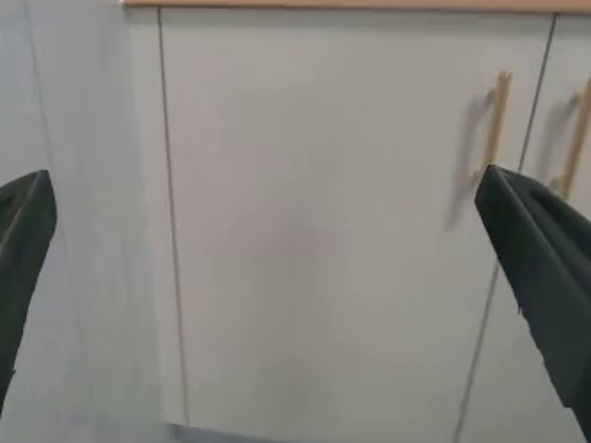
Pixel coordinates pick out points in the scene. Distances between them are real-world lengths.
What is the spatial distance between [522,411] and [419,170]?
394mm

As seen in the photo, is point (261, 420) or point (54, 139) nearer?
point (54, 139)

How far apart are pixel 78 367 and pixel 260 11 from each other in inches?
16.78

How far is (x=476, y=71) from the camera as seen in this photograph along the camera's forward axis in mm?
622

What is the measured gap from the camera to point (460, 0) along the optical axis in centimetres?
58.2

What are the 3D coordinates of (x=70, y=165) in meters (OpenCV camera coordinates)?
(-0.218, -0.054, 0.539)

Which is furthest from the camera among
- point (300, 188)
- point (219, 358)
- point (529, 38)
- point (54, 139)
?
point (219, 358)

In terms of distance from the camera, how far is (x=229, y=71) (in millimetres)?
645

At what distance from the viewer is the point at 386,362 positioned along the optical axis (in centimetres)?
81.8

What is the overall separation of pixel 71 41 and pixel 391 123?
346 mm

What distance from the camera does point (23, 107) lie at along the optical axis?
0.464m

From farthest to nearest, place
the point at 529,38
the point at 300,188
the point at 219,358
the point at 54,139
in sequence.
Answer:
the point at 219,358
the point at 300,188
the point at 529,38
the point at 54,139

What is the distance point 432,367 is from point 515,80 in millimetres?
396

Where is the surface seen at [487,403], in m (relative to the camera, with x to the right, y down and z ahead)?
(0.260, 0.251, 0.835)

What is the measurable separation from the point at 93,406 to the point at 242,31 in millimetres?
453

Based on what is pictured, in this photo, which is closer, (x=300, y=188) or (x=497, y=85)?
(x=497, y=85)

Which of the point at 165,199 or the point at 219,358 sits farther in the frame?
the point at 219,358

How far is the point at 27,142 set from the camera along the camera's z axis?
46.8 cm

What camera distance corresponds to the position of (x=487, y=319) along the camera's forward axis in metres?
0.769

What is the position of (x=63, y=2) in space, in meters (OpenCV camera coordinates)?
(-0.213, -0.201, 0.508)

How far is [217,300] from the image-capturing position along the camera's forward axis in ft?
2.610

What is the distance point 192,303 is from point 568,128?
504mm

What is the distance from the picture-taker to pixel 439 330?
784 mm
